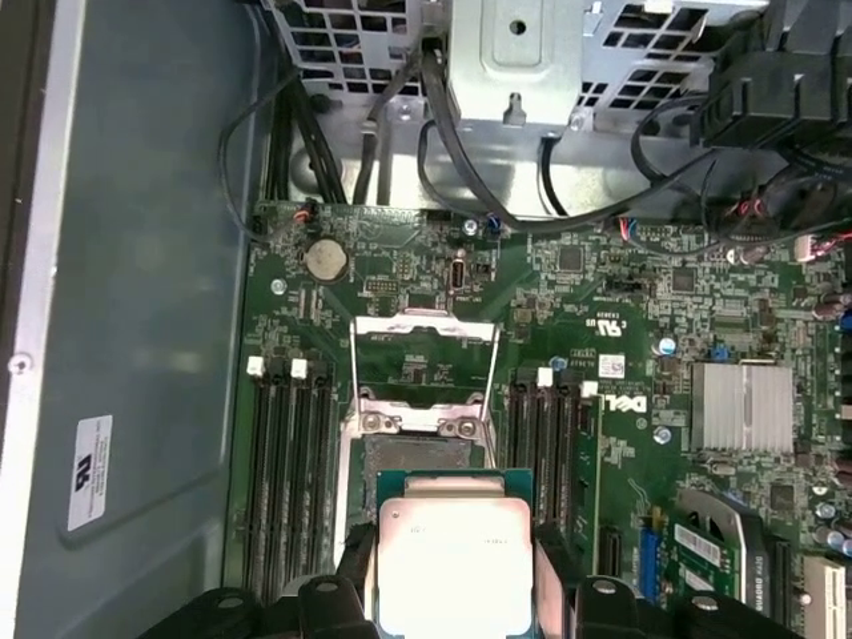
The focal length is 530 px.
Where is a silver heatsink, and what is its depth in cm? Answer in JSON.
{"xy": [740, 402], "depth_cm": 25.4}
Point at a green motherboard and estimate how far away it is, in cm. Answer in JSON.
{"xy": [605, 325], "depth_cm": 26.5}
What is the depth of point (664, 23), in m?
0.210
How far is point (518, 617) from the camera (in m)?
0.145
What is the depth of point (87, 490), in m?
0.147
